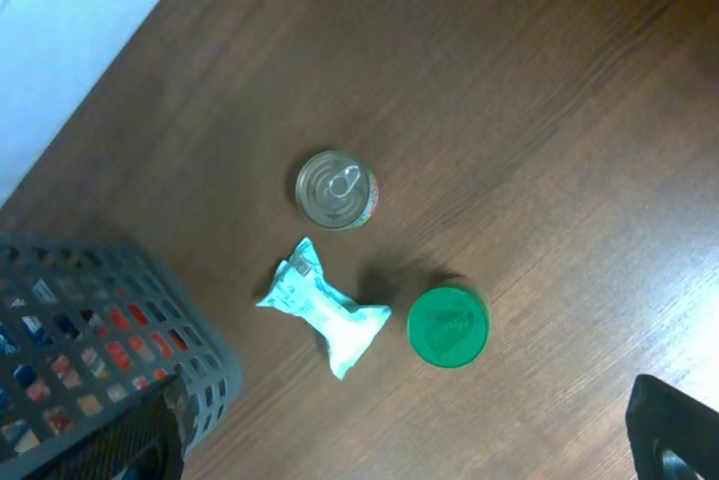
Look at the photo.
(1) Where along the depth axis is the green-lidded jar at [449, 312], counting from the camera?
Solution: 13.6 inches
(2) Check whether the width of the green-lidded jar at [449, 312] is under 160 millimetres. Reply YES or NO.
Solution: YES
